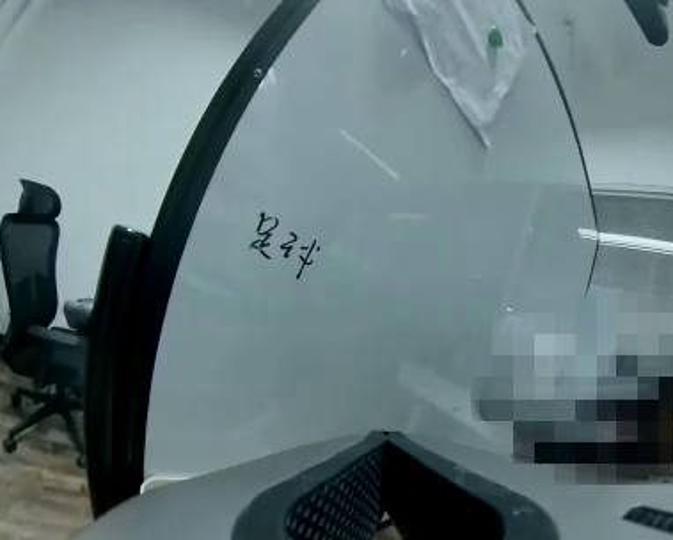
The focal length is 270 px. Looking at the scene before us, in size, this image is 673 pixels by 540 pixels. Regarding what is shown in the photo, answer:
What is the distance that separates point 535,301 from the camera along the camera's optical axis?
1.490ft

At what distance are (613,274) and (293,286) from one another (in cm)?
191.4

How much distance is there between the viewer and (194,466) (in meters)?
0.166

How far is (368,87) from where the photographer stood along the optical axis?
0.639ft

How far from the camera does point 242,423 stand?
184 millimetres

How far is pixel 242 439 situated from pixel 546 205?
57.9 centimetres

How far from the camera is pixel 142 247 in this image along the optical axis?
13.6 cm

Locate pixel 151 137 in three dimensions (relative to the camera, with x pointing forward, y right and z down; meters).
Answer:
(0.134, -0.104, -0.074)

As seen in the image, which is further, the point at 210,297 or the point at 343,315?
the point at 343,315

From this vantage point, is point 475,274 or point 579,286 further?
point 579,286

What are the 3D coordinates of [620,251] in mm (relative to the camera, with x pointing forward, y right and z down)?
(1102, 1704, -172)

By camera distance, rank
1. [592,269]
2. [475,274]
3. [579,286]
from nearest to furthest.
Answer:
[475,274] < [579,286] < [592,269]

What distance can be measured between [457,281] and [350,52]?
0.251 meters

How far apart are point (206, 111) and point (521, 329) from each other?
561 millimetres

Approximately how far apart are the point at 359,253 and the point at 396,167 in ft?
0.267

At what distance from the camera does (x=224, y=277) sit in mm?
168

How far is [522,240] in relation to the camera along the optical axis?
37.3 cm

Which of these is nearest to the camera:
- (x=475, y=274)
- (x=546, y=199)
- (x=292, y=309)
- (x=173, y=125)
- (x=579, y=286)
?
(x=173, y=125)

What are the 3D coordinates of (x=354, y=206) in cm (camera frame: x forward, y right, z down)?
(20.7, 1.3, -4.9)

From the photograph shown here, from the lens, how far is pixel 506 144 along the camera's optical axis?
0.308 m

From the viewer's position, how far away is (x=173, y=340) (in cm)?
15.5

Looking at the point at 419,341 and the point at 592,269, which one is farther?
the point at 592,269

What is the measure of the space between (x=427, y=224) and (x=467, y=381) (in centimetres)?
25.9
